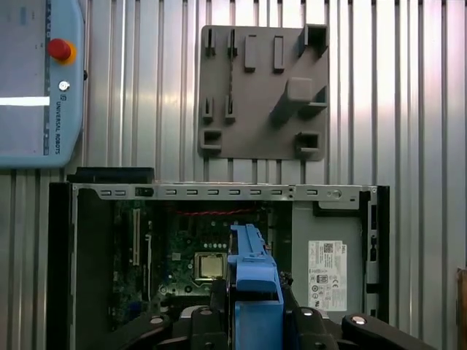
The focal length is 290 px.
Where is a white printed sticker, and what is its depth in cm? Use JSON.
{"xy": [326, 254], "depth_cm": 31.6}
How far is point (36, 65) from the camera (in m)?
0.437
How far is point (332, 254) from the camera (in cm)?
31.6
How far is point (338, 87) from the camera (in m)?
0.479
